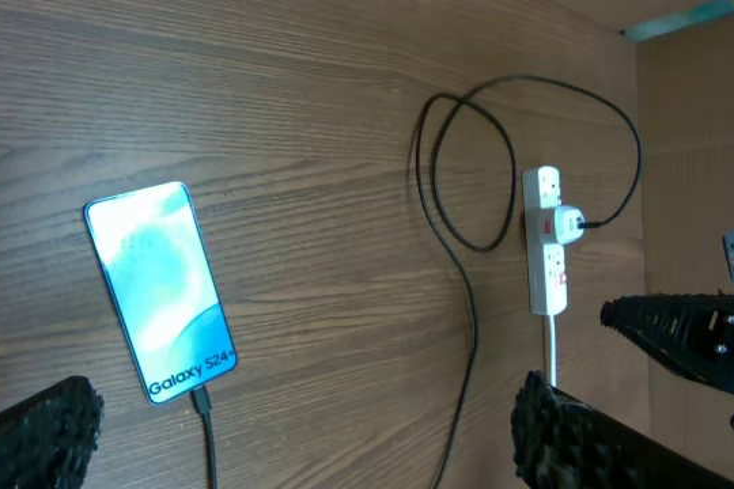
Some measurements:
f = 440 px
1. What distance along the pointing axis separates the jaws from the phone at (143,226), in inches? Format: JSON
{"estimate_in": 8.9}
2. By how much, and which way, is the phone off to the side of the gripper, in inches? Format: JSON Use signs: + is right.
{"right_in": -4.9}
